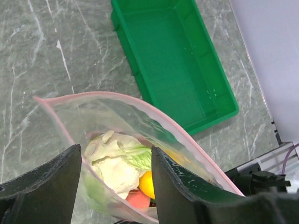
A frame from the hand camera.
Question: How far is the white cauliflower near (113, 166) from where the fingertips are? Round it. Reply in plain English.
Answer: Around 7 inches to the white cauliflower near (113, 166).

